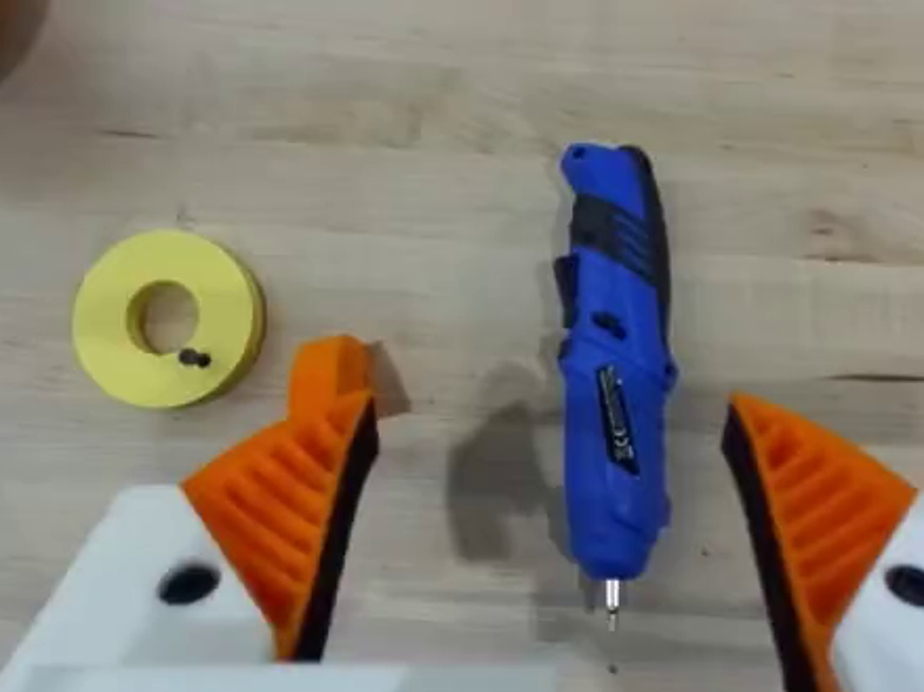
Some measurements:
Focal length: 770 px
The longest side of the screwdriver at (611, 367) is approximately 8 inches.
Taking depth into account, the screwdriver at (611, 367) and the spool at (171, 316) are 9 inches apart.
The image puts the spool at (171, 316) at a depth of 15 inches.
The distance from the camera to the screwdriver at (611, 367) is 14 inches.
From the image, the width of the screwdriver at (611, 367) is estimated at 2 inches.
